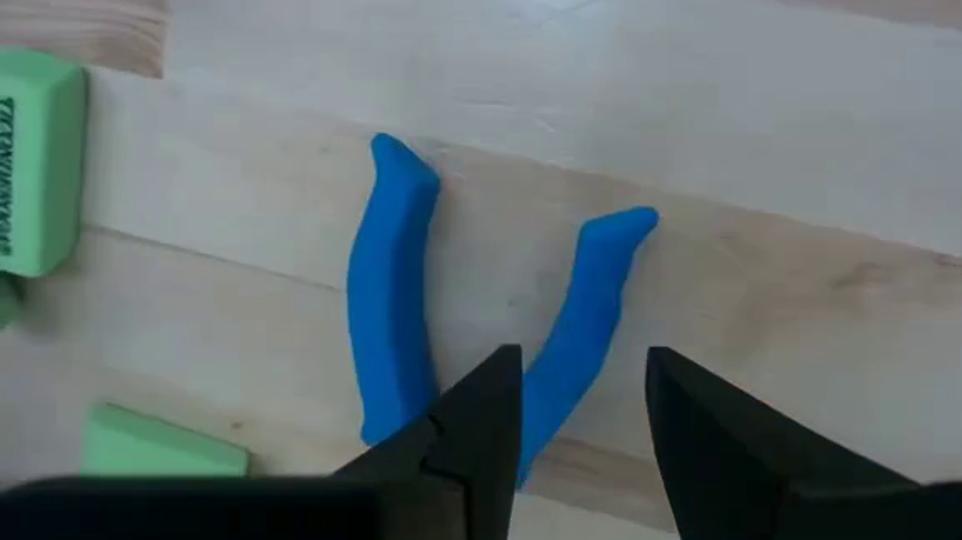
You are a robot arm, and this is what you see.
Prompt: how far ahead of the gripper tips is the green Ticonderoga eraser at <42, 80> along its axis
Use mm. Leave out the unit.
Response: 47

Prompt: In image space from the wrist cam, does the gripper go up or down toward the green Ticonderoga eraser at <42, 80>?
Response: up

Prompt: Tell me if the green Ticonderoga eraser at <42, 80> is further right than the fingers.
Response: nope

